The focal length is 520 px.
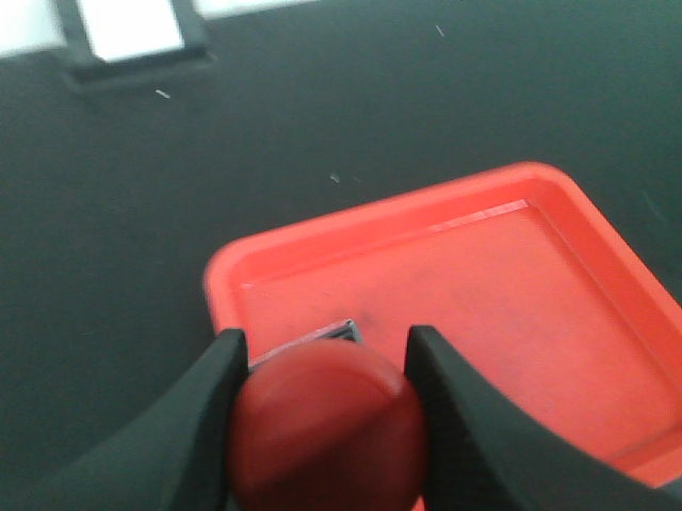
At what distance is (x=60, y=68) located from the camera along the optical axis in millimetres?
595

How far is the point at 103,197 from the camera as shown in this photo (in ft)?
1.604

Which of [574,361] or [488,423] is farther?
[574,361]

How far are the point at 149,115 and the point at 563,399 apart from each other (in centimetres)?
46.6

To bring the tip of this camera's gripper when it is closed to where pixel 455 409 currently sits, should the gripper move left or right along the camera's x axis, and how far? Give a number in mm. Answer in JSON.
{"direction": "right", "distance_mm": 20}

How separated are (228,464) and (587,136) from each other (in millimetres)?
580

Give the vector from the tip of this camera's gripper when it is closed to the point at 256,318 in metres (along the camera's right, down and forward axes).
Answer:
(-0.059, 0.038, 0.296)

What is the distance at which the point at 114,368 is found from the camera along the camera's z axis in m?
0.393

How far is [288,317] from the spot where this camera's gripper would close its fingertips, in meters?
0.302

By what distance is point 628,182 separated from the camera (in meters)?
0.521

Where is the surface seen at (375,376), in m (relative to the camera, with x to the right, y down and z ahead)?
(0.008, 0.026, 0.097)

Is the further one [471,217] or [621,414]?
[471,217]

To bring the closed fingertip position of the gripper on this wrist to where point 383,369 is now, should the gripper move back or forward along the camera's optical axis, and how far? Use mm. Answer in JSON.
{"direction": "back", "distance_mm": 26}

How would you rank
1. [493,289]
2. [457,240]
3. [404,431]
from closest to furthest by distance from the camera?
[404,431]
[493,289]
[457,240]

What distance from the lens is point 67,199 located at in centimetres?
48.6

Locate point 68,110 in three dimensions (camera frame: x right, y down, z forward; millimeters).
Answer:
(-275, -129, 557)

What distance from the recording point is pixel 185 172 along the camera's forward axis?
1.671 feet

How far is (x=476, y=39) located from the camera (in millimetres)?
657

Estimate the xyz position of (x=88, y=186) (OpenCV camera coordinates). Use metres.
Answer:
(-0.226, -0.043, 0.496)

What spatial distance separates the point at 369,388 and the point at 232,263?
1.075 ft

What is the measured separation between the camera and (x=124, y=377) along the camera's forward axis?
389 millimetres

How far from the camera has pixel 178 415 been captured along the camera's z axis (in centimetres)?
8.6

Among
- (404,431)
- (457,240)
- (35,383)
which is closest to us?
(404,431)

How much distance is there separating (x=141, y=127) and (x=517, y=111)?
1.312 ft

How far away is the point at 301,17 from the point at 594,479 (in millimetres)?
682

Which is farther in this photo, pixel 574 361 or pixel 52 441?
pixel 574 361

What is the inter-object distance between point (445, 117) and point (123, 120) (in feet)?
1.112
